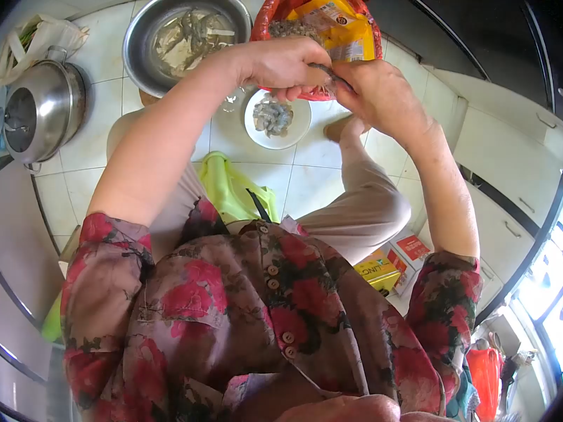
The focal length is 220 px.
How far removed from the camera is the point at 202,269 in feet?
0.69

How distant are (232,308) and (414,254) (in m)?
1.07

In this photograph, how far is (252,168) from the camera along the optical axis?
733 mm

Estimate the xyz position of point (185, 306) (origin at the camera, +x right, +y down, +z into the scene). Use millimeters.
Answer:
(-82, 82, 161)

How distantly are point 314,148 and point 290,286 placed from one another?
616mm

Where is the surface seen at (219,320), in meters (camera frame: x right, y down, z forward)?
(-0.057, 0.103, 0.178)

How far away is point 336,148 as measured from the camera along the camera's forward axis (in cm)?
77.7

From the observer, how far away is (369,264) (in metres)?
0.81

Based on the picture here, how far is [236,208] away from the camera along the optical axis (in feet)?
1.73

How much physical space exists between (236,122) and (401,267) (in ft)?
3.31

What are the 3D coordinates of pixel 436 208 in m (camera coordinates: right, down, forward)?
(0.188, -0.005, 0.214)

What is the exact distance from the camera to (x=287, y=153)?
734 millimetres

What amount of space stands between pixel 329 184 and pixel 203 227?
64.2 centimetres

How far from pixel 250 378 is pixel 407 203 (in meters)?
0.47

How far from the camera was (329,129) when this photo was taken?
723 millimetres

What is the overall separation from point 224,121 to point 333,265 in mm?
576

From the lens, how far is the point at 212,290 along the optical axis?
0.645 feet

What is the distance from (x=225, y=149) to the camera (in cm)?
66.8
